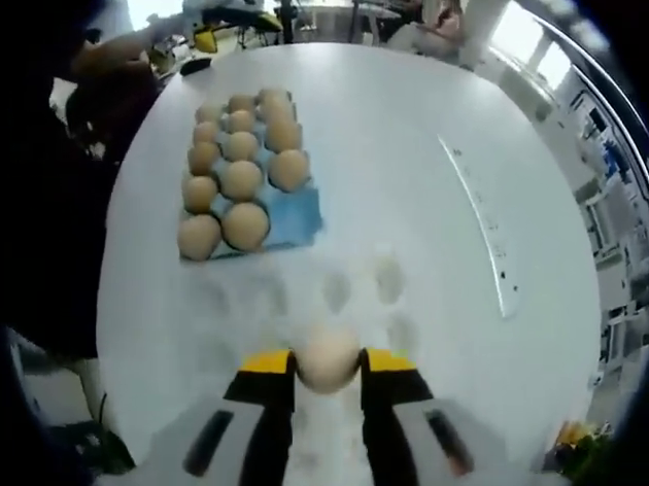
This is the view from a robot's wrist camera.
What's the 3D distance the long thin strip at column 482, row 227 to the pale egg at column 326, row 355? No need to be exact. 26 cm.
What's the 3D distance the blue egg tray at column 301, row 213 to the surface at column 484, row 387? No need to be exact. 29 cm.
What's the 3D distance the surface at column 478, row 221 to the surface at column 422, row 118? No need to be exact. 20 cm.
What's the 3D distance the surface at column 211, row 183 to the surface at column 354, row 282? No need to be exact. 16 cm.
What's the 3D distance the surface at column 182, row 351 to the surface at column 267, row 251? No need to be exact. 14 cm.
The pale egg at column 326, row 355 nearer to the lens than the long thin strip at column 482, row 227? Yes.
